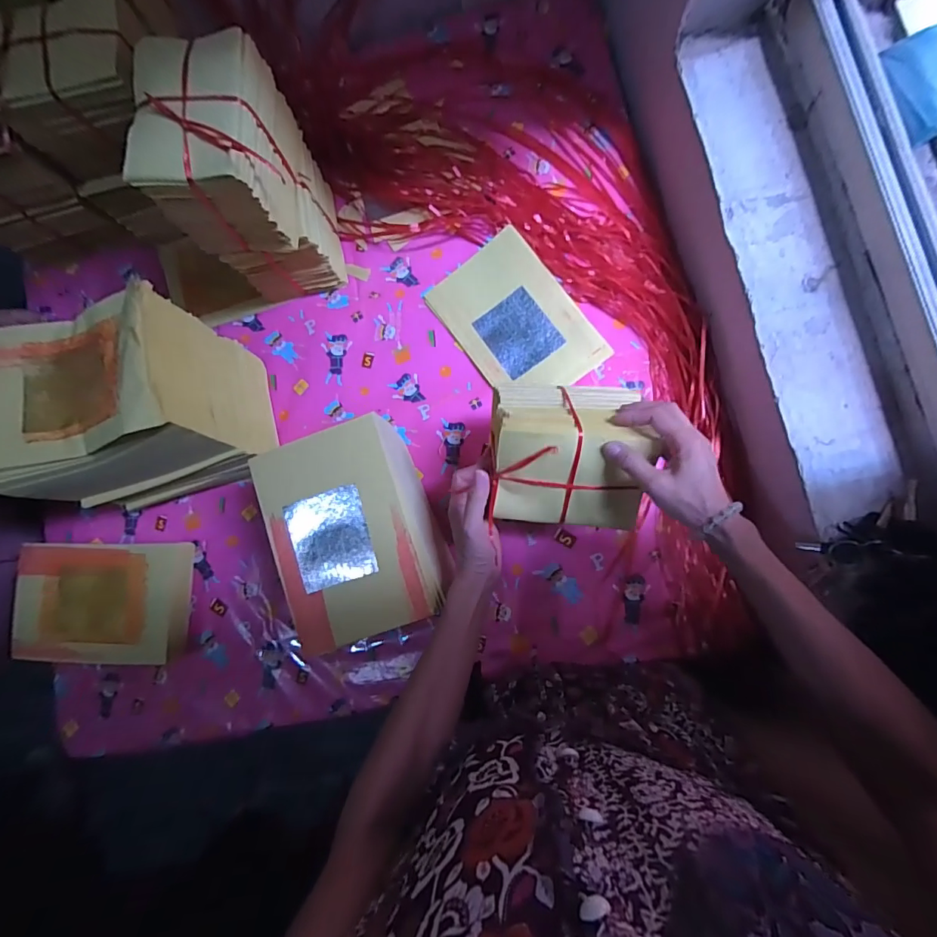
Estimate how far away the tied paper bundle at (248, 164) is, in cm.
59.3
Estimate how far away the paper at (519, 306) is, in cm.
66.3
